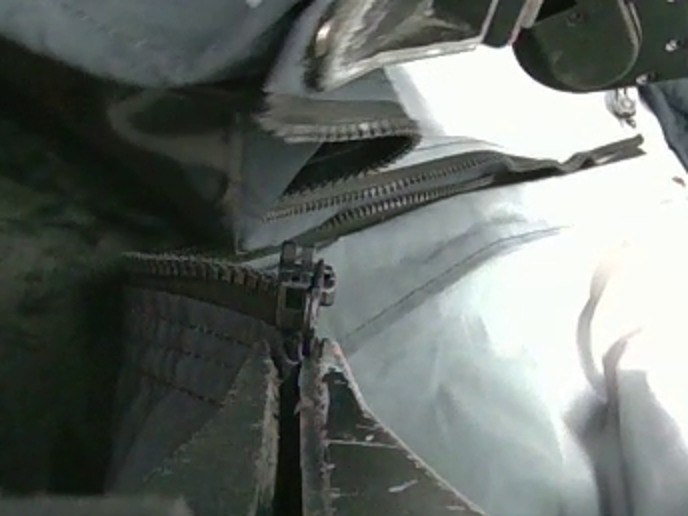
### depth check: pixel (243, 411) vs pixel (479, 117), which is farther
pixel (479, 117)

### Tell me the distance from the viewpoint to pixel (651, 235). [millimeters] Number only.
550

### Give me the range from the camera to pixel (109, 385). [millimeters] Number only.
240

